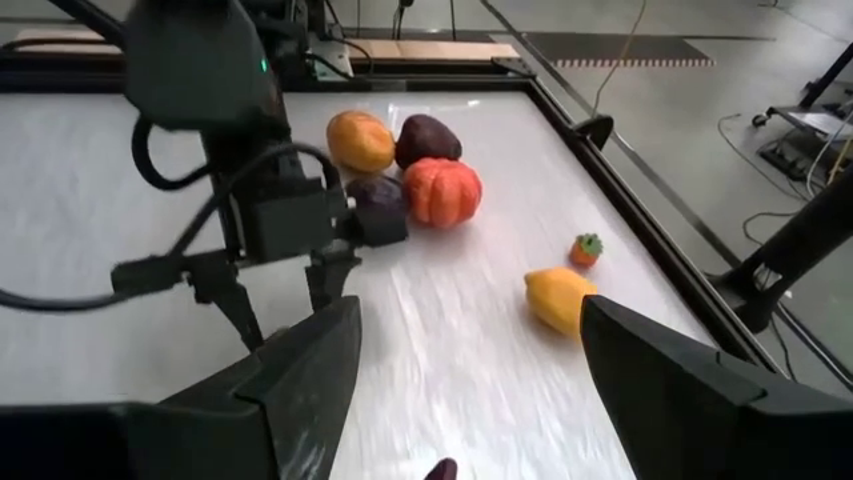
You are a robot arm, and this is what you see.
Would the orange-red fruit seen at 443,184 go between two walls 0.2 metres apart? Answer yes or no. Yes
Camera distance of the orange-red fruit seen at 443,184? 43.2 centimetres
